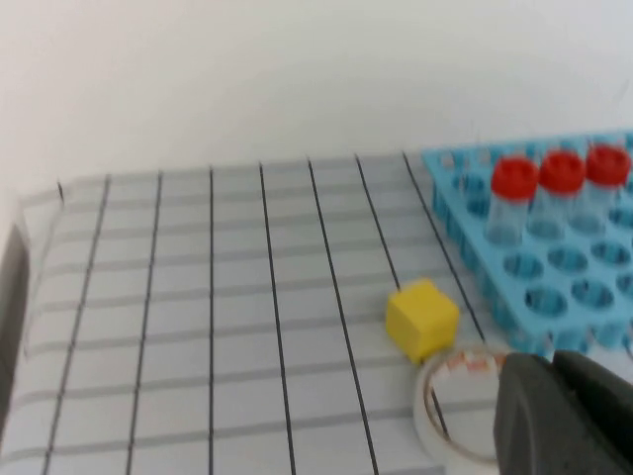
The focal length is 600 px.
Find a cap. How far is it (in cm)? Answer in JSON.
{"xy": [515, 175], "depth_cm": 41.7}
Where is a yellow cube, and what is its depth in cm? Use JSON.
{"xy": [422, 317], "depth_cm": 41.5}
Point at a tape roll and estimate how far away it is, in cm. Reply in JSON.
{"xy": [460, 460], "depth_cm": 35.7}
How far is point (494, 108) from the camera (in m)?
0.63
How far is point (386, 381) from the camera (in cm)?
42.1
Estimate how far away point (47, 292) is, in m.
0.49
